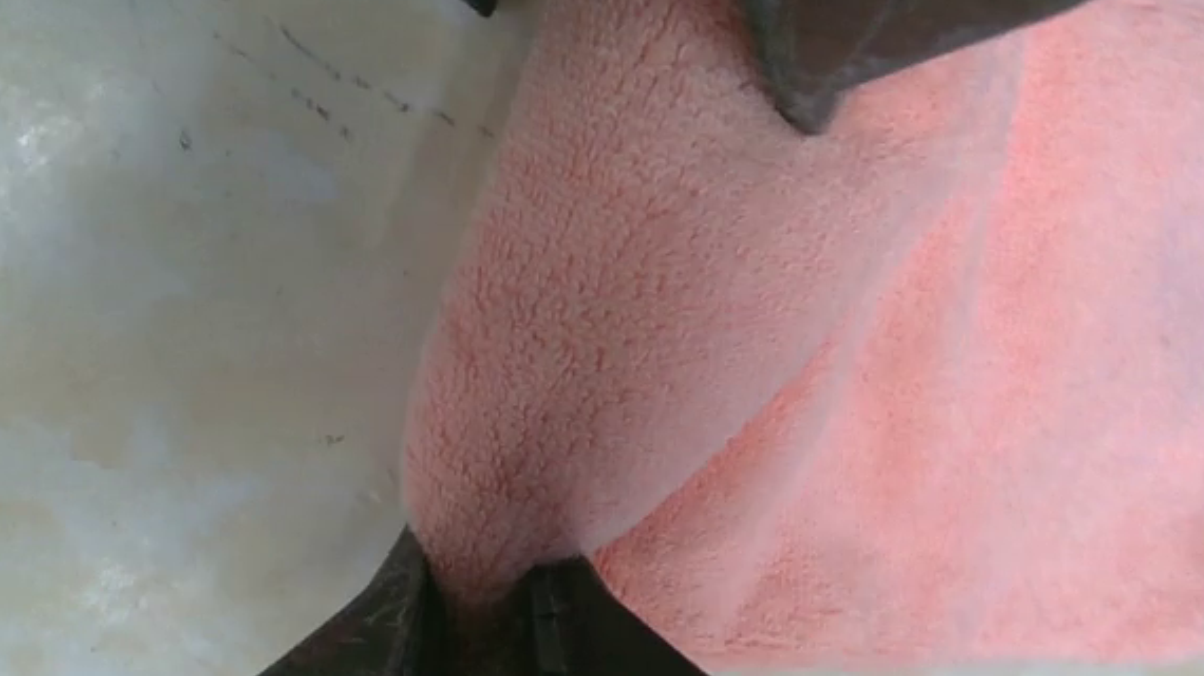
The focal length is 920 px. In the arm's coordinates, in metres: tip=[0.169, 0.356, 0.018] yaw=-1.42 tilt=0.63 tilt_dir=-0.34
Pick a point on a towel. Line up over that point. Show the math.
Towel: pixel (860, 370)
Going straight down, the gripper lands at: (484, 514)
Offset right in the picture ~ 0.061 m
Offset up in the picture ~ 0.025 m
Picture right, in the arm's axes = (cos(yaw), sin(yaw)) = (cos(-1.42), sin(-1.42)) = (0.150, -0.989)
Picture up, in the arm's axes = (-sin(yaw), cos(yaw)) = (0.989, 0.150)
Move = offset right * picture right + offset up * picture up = 0.061 * (0.150, -0.989) + 0.025 * (0.989, 0.150) = (0.034, -0.057) m
Goal = tip + move = (0.169, 0.356) + (0.034, -0.057) = (0.203, 0.299) m
Length of the move = sqrt(0.034**2 + (-0.057)**2) = 0.066 m
Already lined up (within 0.02 m)? 0.066 >= 0.02, so no
